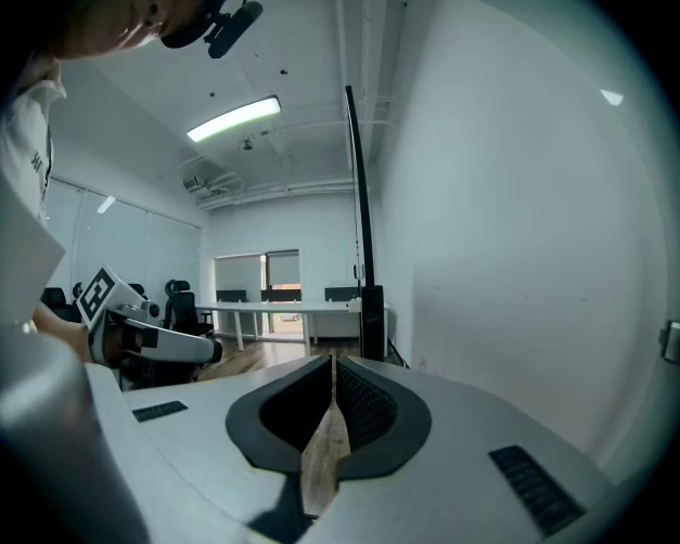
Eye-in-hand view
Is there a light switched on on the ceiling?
Yes, it's glowing.

What is the distance between the camera and the long table located at (267, 307)?
2.52 m.

Tell me which of pixel (203, 243) and pixel (430, 230) is more distant from the lens.
Pixel (203, 243).

How far apart are pixel (284, 178) and the long table located at (267, 307) in real space, point to point?
2.53 m.

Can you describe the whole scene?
A wide, round fisheye view looks out over a gripper with dark jaws into a pale, white-walled room. A person in a white top is partly visible on the left, near a handheld device. Further back there are desks with screens, dark office chairs and a bright opening to the outside.

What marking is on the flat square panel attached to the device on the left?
It has a black-and-white square pattern, like a printed tracking marker.

